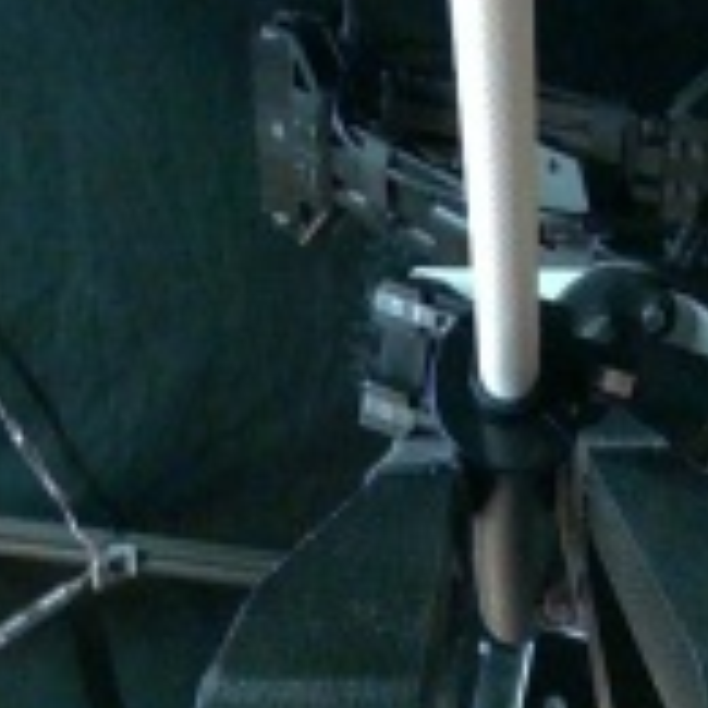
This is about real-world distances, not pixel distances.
How far is the spot at (351, 580) away from the spot at (187, 340)? about 573 mm
Depth estimate for the spot at (35, 487), please. about 683 mm
Less than 1500 mm from the camera: is that where the spot at (187, 340) is? yes
How far away does the spot at (51, 683) sit from the point where this was shot? about 719 mm
depth from camera for the spot at (481, 465) about 117 mm
How far into the scene is the spot at (78, 683), counting from the camera? about 717 mm
depth from camera for the spot at (492, 465) about 116 mm
What's the depth of the spot at (351, 580) in this frame? about 90 mm
